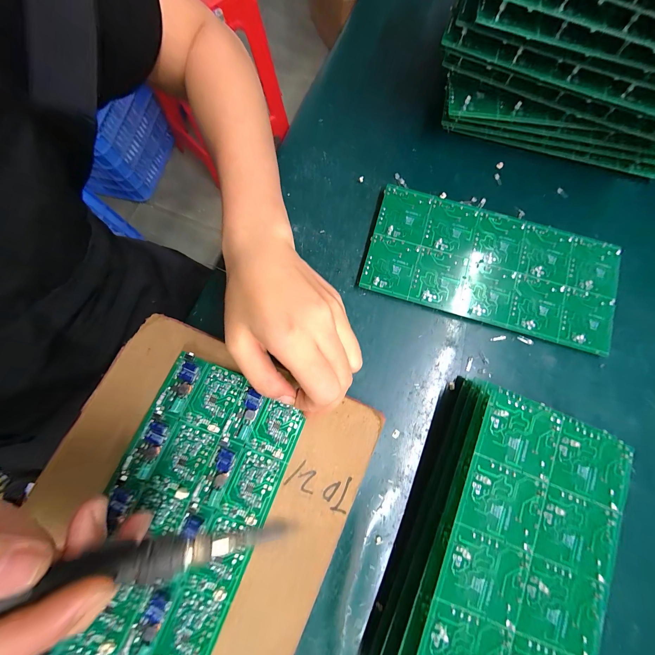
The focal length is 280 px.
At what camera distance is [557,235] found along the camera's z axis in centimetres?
26.0

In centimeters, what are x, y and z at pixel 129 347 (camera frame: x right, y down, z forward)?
(-15.8, 1.6, 22.2)

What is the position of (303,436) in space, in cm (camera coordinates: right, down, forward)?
(-1.8, 8.4, 21.4)

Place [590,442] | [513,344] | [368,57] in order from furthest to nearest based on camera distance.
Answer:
[368,57] → [513,344] → [590,442]

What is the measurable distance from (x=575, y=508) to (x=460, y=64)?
0.355 meters

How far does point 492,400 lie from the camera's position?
194 mm

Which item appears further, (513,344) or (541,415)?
(513,344)

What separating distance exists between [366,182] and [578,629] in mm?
370

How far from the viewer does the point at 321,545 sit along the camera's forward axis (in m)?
0.199

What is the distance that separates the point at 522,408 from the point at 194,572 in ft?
0.812

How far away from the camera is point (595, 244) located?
25.9 cm

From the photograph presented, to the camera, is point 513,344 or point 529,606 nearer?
point 529,606

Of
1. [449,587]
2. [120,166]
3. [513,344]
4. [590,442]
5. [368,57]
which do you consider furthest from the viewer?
[120,166]

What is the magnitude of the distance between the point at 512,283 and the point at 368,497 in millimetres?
224

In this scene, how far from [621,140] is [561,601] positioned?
0.379 metres

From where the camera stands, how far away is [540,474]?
0.189 meters

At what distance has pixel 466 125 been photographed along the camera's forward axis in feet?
0.898

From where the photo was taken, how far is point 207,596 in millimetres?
180

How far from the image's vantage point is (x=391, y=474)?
22.5cm

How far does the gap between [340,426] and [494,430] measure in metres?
0.108

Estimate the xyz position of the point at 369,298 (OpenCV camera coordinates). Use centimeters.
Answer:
(3.8, -2.7, 25.4)

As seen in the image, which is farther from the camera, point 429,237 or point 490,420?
point 429,237

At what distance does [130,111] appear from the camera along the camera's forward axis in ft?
3.038
